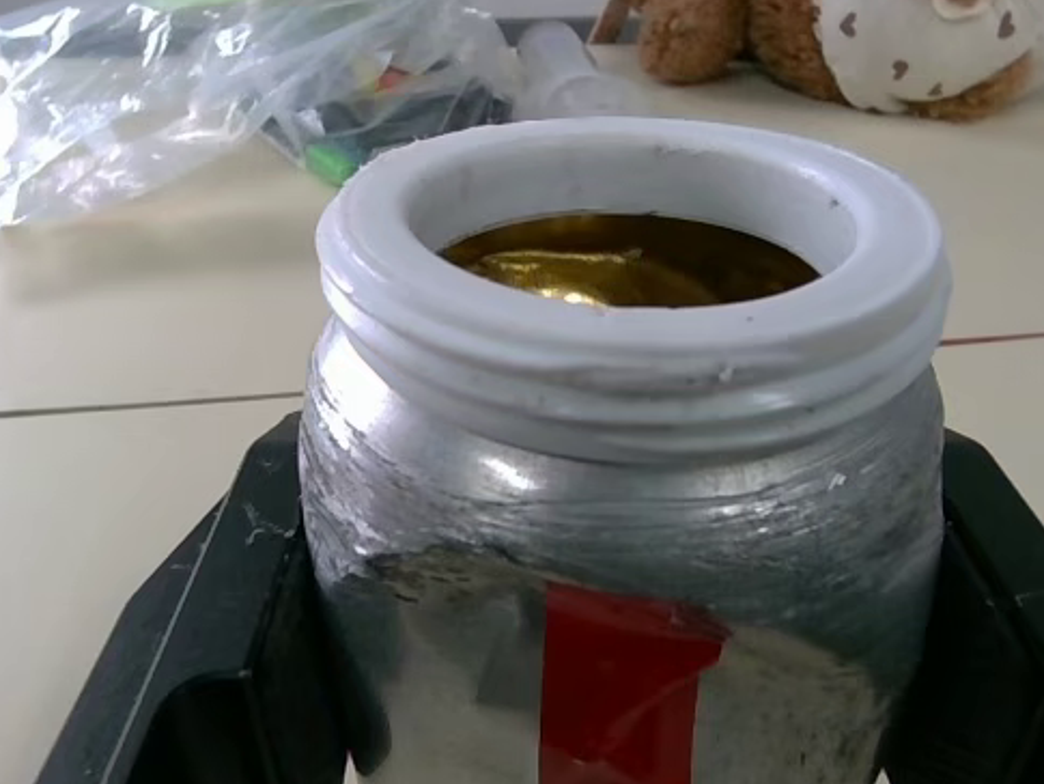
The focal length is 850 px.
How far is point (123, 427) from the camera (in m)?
0.226
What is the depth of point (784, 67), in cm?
44.0
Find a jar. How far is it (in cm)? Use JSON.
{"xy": [625, 543], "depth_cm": 5.4}
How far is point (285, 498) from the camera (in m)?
0.069
